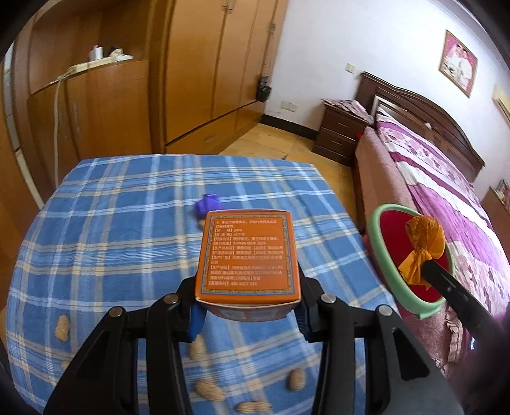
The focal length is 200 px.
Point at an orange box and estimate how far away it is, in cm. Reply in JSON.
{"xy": [249, 255], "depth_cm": 8.4}
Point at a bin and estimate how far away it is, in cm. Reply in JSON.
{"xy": [382, 255], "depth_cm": 24.6}
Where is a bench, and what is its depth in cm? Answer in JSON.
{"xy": [112, 230], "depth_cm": 22.4}
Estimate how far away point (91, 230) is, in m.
0.212
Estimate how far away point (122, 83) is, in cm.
49.0
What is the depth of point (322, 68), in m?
1.535
